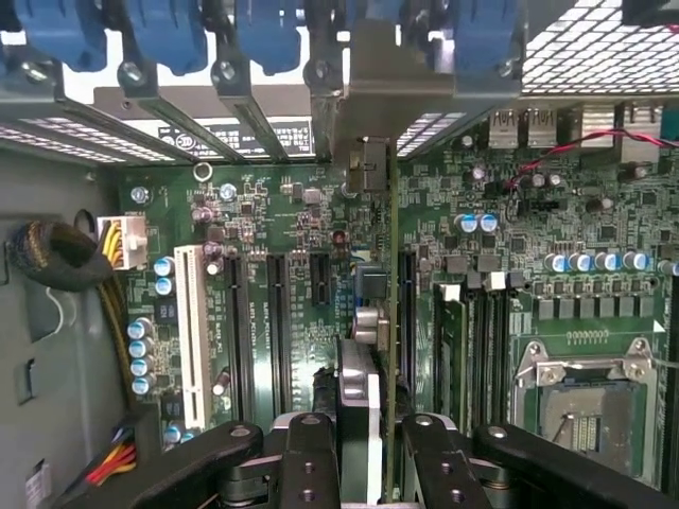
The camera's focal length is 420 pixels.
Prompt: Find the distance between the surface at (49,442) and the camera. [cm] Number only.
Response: 15.5

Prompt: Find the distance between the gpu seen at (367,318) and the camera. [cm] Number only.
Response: 13.9

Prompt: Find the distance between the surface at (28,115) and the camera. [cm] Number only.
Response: 10.1

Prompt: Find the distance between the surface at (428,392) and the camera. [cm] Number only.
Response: 20.9

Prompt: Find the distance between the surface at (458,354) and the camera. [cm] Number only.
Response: 18.7

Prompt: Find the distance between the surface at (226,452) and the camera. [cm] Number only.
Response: 9.0

